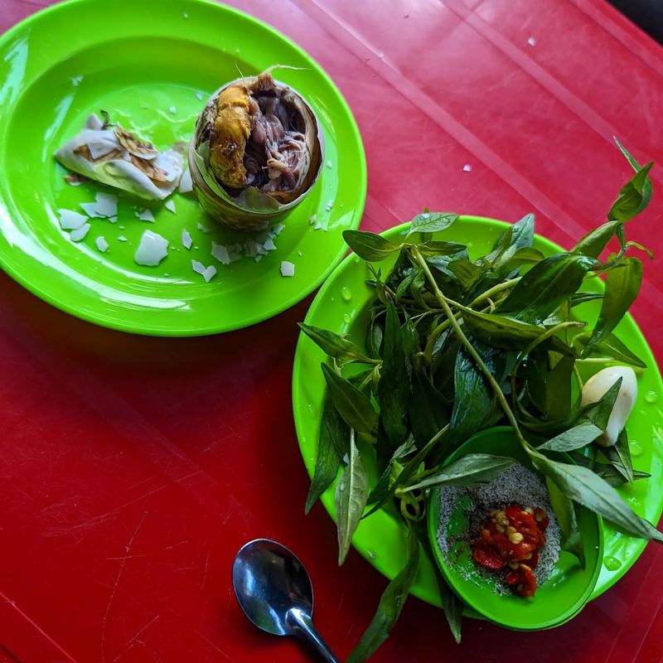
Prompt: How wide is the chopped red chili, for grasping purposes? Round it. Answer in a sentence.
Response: The breadth of the chopped red chili is about 1 in.

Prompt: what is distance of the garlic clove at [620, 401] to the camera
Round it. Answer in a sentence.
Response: The garlic clove at [620, 401] lies at roughly 16 in from the camera.

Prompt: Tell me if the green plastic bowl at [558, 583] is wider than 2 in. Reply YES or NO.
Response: YES.

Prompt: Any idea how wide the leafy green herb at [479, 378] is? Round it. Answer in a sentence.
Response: The breadth of the leafy green herb at [479, 378] is about 6 in.

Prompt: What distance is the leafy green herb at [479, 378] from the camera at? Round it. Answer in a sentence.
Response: The picture puts the leafy green herb at [479, 378] at a depth of 15 in.

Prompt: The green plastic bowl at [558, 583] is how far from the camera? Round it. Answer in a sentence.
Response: The green plastic bowl at [558, 583] sits 15 in from the camera.

